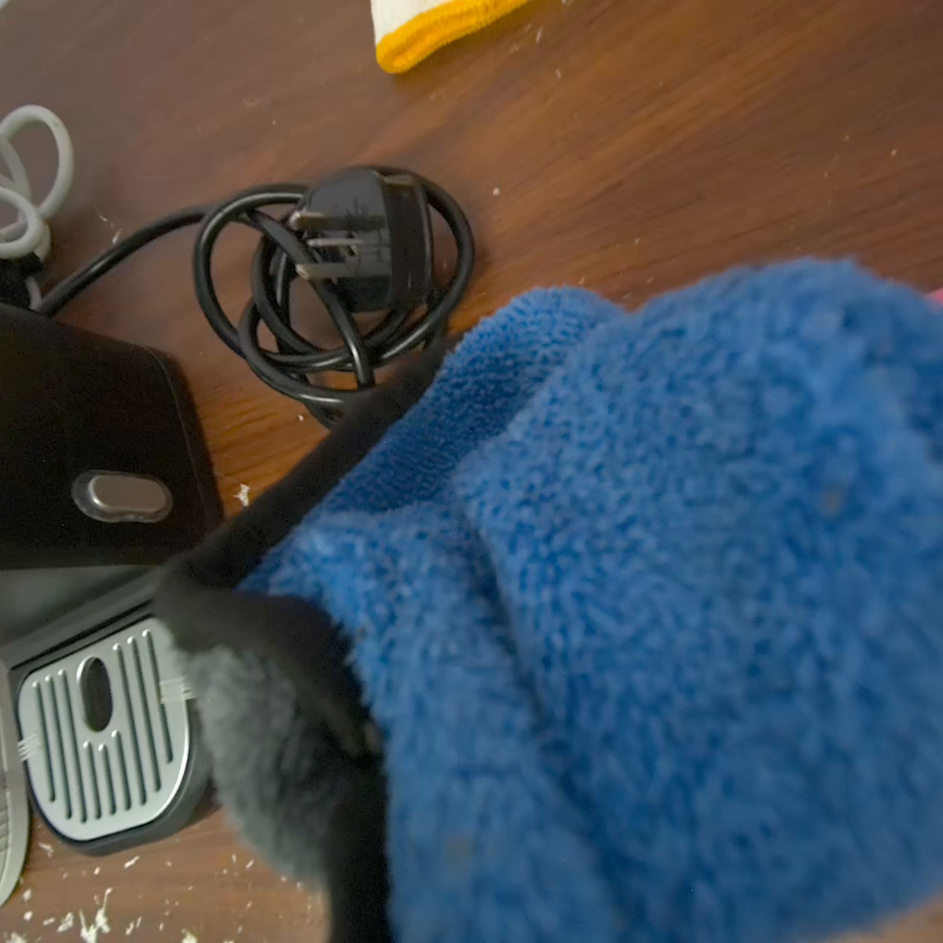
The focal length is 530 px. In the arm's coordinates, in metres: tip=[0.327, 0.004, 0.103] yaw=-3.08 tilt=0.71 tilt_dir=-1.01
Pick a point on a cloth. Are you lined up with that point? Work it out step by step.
Cloth: pixel (421, 37)
Going straight down, the gripper lands at: (569, 676)
Error right in the image ≈ -0.050 m
Error up in the image ≈ 0.225 m
Image right, in the arm's axes = (cos(yaw), sin(yaw)) = (cos(-3.08), sin(-3.08)) = (-0.998, -0.062)
Image up, in the arm's axes = (-sin(yaw), cos(yaw)) = (0.062, -0.998)
Move = error right × image right + error up × image up = -0.050 × (-0.998, -0.062) + 0.225 × (0.062, -0.998) = (0.064, -0.221) m
New position = tip + move = (0.327, 0.004) + (0.064, -0.221) = (0.391, -0.217) m
Length of the move = √(0.064² + (-0.221)²) = 0.230 m
Lined up (within 0.02 m)? 0.230 ≥ 0.02, so no
